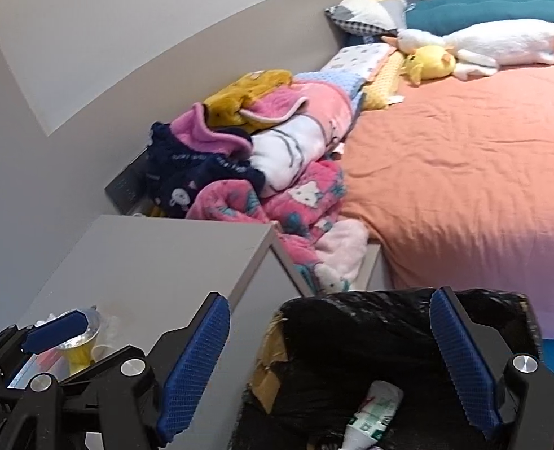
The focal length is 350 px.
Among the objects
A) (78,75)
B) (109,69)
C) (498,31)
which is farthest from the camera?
(498,31)

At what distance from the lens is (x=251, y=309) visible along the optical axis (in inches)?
16.12

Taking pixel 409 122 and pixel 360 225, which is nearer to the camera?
pixel 360 225

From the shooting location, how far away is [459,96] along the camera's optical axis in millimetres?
1008

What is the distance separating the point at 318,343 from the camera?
0.470 metres

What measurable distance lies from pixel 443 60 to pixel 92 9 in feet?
3.929

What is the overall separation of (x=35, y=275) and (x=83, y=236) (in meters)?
0.146

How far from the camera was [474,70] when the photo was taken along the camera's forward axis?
1058 millimetres

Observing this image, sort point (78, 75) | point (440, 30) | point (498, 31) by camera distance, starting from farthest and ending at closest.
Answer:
point (440, 30), point (498, 31), point (78, 75)

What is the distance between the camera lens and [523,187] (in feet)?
2.108

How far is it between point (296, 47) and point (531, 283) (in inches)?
48.68

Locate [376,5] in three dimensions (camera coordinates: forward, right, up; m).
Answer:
(1.441, 0.463, 1.104)

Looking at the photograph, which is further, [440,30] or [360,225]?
[440,30]

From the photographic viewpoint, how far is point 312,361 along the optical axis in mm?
482

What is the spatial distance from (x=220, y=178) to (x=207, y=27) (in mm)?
593

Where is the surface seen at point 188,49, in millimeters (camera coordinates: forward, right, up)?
(883, -271, 493)

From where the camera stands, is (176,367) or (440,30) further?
(440,30)

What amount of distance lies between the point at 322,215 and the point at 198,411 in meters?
0.541

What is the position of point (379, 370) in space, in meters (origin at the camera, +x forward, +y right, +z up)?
(0.480, 0.150, -0.224)

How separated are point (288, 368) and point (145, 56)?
2.604 feet

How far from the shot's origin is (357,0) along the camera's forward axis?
1.494 meters

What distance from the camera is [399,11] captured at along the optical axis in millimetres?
1453

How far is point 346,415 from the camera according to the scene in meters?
0.476
